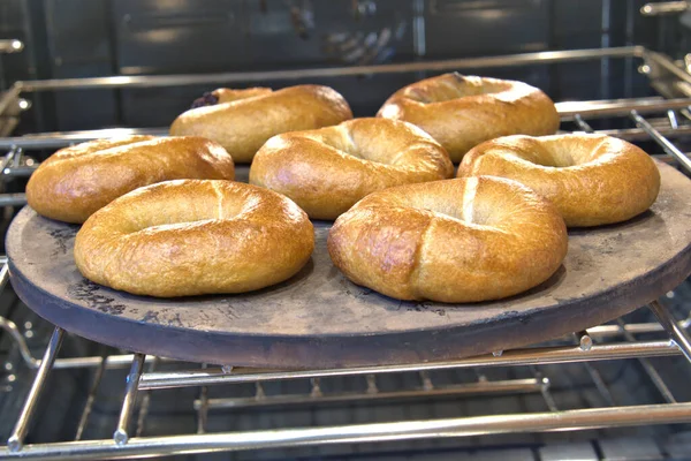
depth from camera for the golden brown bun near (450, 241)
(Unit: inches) Around 24 inches
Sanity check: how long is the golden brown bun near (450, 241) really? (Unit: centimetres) Around 11 centimetres
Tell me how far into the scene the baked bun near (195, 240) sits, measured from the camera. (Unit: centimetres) Around 62 centimetres
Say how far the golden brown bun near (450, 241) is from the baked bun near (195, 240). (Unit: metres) Around 0.12 metres
